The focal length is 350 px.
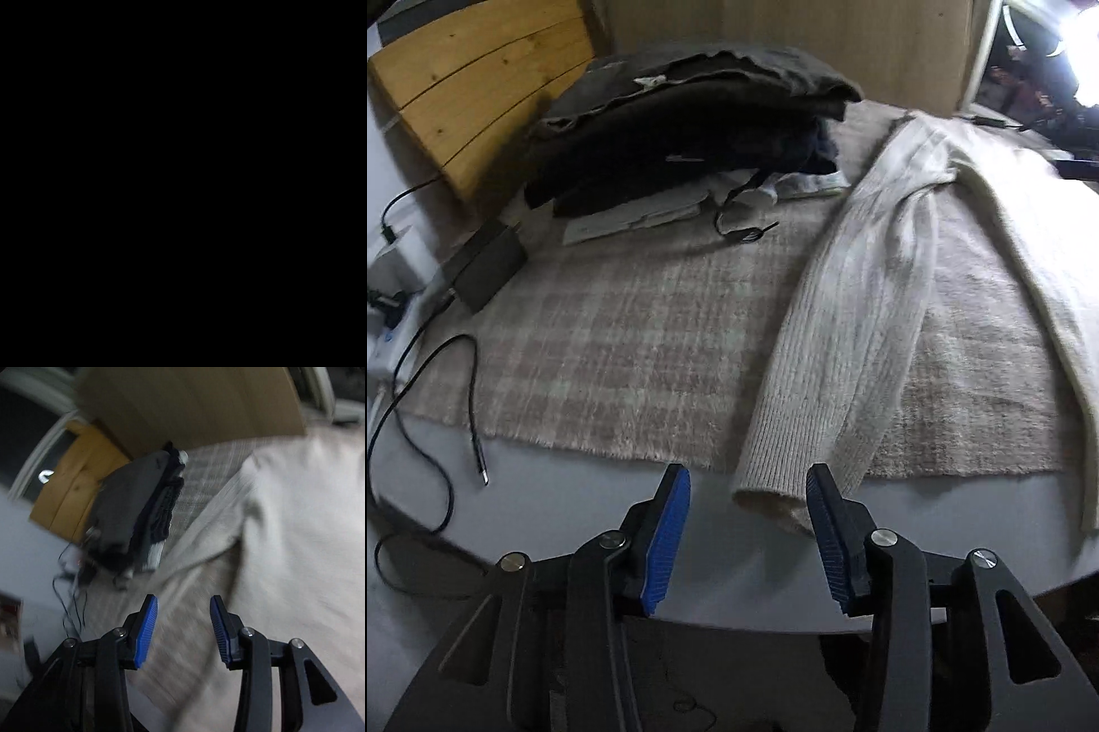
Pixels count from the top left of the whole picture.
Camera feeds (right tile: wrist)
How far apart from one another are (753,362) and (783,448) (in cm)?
5.6

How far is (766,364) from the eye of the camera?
0.628 feet

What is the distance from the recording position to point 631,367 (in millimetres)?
196

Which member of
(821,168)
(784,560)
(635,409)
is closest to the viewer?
(784,560)

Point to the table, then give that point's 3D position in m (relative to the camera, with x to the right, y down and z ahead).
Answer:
[574,507], at (-0.085, 0.074, 0.160)

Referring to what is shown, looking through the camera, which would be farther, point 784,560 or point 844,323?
point 844,323

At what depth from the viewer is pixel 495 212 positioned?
0.944ft

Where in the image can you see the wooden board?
(484, 85)

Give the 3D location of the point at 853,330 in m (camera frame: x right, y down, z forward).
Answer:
(0.068, -0.021, 0.187)

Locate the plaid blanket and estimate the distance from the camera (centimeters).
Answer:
(619, 344), 20.4 centimeters

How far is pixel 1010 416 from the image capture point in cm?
16.6

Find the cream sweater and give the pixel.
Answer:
(1092,294)

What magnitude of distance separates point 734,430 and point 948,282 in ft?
0.621

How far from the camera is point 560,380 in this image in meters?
0.195

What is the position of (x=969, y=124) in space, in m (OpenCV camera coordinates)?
(0.424, -0.451, 0.406)

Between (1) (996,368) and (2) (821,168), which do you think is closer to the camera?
(1) (996,368)

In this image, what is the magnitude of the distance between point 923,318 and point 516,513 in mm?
278

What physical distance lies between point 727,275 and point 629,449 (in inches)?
4.94

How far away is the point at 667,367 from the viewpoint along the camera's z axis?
195 millimetres

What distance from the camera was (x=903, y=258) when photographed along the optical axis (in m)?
0.214

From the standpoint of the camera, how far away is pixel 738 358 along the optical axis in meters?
0.195
